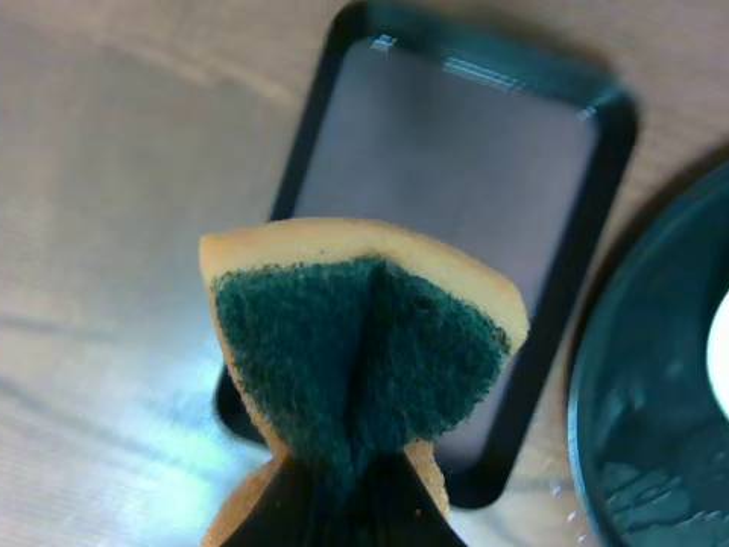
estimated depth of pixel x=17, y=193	31.5 centimeters
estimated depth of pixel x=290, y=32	31.2 centimeters
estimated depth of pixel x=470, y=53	30.5 centimeters
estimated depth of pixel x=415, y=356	8.0 centimeters
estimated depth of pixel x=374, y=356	8.0 centimeters
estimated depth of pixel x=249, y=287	7.8 centimeters
